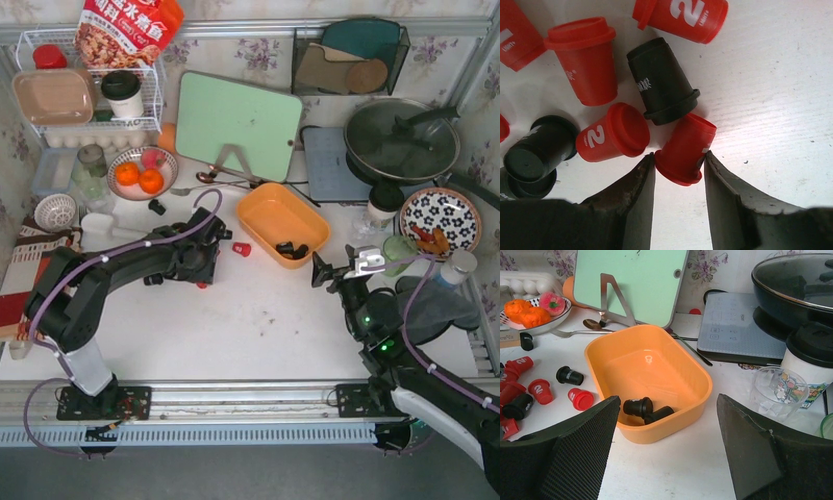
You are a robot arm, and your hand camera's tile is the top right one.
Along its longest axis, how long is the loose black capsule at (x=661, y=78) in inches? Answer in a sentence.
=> I'd say 1.7 inches.
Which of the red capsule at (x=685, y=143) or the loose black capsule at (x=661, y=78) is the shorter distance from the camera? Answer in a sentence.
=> The closer one is the loose black capsule.
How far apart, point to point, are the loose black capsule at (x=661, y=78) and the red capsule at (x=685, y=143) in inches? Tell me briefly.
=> Somewhere around 1.7 inches.
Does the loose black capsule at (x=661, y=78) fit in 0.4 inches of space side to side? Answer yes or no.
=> no
